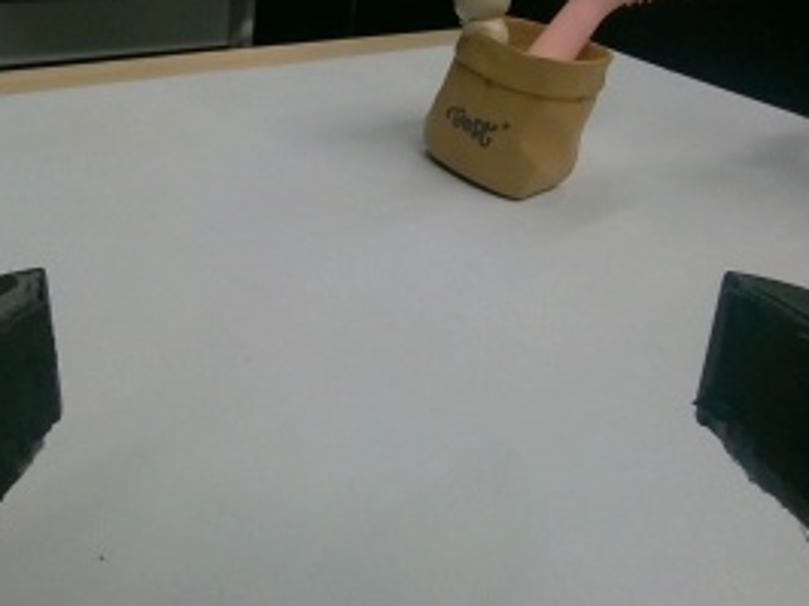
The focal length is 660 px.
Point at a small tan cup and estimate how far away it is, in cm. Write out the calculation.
Pixel: (515, 98)
Opposite edges: (446, 82), (580, 131)
Size in the image = sqrt((580 - 446)^2 + (131 - 82)^2) = 143 px
True size: about 7.4 cm
Distance from the camera = focal length * true size / size in the image = 660 * 7.4 / 143 = 34.2 cm
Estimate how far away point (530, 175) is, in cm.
34.5
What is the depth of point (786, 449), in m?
0.077
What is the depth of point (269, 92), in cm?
44.2
